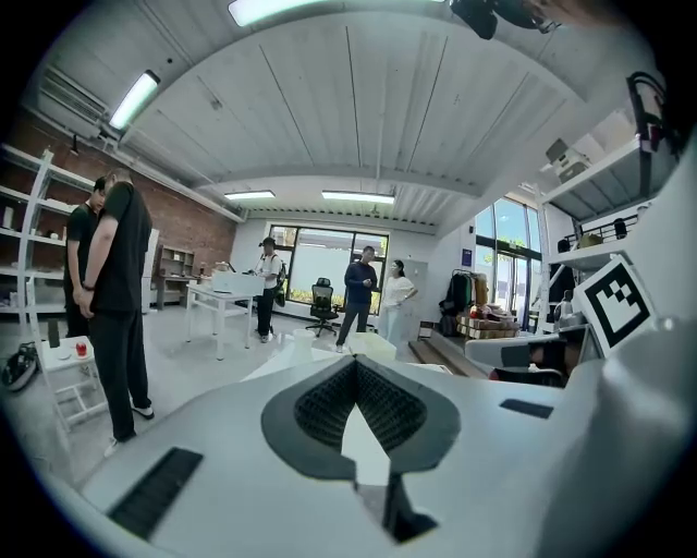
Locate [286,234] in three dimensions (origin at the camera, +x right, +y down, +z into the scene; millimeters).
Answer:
(-1812, -1183, 4386)

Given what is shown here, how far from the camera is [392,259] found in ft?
12.95

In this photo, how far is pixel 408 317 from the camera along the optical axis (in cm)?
336.8

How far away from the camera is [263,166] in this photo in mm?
2280

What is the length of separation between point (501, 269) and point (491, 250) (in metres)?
0.68

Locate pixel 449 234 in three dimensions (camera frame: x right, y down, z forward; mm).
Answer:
(2539, -1088, 3833)

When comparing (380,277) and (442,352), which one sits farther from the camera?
(380,277)

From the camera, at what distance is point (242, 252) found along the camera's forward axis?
428.9 cm

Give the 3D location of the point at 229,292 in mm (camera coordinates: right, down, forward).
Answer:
(-1464, 191, 1707)

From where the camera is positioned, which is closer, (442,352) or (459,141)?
(459,141)

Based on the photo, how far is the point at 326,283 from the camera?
11.725 feet

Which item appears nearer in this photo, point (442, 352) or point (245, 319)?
point (442, 352)

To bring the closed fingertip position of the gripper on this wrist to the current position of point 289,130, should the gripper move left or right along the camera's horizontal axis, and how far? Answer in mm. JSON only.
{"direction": "left", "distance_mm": 773}

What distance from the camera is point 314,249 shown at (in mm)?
4334

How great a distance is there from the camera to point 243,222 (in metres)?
4.35

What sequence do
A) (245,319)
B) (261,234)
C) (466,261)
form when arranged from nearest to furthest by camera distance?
(245,319) < (466,261) < (261,234)

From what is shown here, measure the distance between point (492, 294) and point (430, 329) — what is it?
7.455 ft

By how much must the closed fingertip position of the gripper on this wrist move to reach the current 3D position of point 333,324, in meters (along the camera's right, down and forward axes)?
(-0.428, 1.093, 3.746)

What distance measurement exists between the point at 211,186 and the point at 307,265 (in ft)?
9.66

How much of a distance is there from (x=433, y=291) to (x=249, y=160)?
15.154ft

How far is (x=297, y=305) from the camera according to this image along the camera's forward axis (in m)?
4.11

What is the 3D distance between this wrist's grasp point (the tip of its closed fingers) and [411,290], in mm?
2314

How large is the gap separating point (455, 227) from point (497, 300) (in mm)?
2759

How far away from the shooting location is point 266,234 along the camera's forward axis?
4292 mm

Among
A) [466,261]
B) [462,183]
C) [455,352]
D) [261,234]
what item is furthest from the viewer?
[261,234]

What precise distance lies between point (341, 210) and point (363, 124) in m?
2.48

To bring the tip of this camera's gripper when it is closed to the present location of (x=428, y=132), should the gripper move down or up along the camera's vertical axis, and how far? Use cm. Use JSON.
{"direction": "up", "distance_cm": 164.8}
